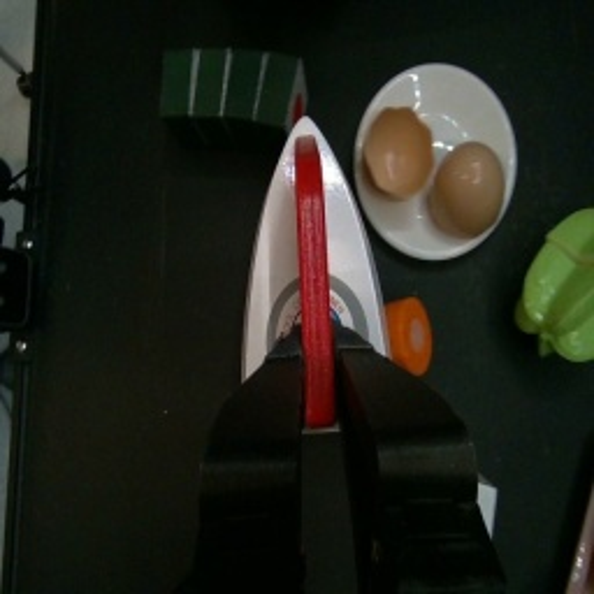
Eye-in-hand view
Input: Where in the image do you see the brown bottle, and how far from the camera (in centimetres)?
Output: Brown bottle not found
